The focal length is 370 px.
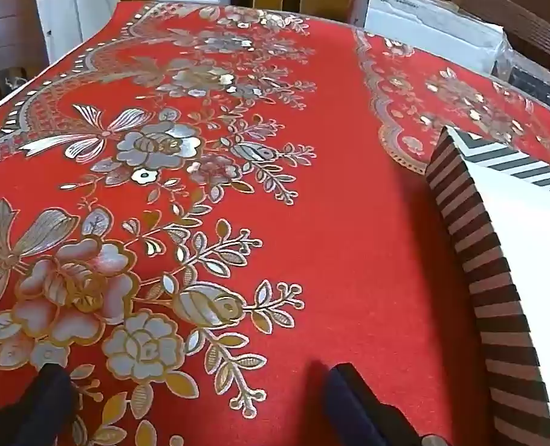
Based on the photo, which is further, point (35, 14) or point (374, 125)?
point (35, 14)

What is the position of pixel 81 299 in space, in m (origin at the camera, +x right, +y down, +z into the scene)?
(-0.073, 0.028, 0.126)

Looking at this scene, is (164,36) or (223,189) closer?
(223,189)

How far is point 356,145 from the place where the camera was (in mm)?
234

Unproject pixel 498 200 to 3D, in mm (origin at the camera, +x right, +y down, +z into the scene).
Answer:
(151, -19, 217)

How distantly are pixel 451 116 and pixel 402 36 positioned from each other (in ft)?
1.124

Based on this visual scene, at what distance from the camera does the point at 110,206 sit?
0.535 feet

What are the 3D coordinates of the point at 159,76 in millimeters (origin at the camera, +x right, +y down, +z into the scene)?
(-87, -120, 272)

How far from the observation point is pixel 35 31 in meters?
0.768

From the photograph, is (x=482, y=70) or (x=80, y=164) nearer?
(x=80, y=164)

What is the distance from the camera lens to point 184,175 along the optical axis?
0.186 meters

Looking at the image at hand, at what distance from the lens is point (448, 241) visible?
0.185 metres

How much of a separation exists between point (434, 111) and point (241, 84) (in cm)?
17.3

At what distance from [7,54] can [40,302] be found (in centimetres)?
109.9

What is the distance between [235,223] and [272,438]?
94 mm

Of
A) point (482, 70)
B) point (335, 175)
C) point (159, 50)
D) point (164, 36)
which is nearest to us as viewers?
point (335, 175)

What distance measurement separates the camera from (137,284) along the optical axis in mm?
135

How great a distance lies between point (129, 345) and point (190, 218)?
0.218 ft

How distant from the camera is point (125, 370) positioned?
0.110 m

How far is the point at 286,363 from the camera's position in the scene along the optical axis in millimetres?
123

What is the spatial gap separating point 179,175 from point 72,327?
0.095 m

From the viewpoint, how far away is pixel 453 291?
16.1 centimetres

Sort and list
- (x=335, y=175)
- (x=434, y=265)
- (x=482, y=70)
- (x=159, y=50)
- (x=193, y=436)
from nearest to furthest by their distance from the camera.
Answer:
(x=193, y=436), (x=434, y=265), (x=335, y=175), (x=159, y=50), (x=482, y=70)
